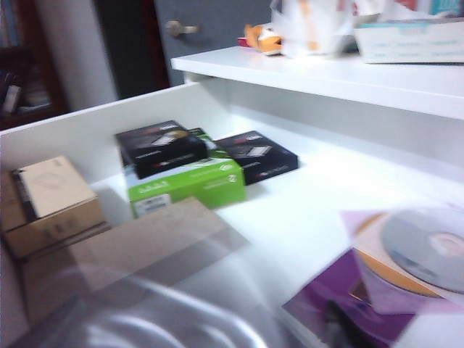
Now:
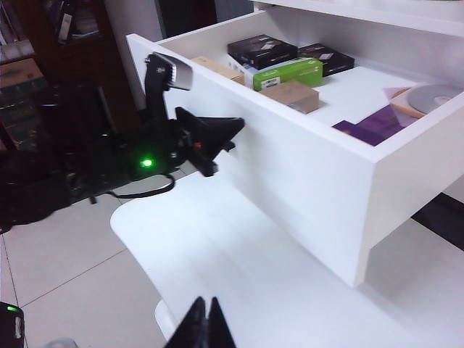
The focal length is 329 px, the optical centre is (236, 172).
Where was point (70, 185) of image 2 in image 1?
moved
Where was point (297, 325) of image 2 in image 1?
out of view
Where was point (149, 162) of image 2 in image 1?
out of view
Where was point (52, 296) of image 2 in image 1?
out of view
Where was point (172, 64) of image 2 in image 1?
out of view
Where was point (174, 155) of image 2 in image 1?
out of view
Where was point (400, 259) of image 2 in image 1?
out of view
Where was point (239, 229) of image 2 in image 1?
out of view
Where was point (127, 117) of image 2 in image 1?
hidden
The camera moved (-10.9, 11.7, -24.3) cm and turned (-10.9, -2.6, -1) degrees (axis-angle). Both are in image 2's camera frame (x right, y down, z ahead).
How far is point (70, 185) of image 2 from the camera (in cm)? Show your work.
In image 1: it moved, so can't triangulate
Depth ~ 32.4 cm
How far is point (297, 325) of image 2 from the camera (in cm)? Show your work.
In image 1: out of view, so can't triangulate
Depth ~ 47.6 cm
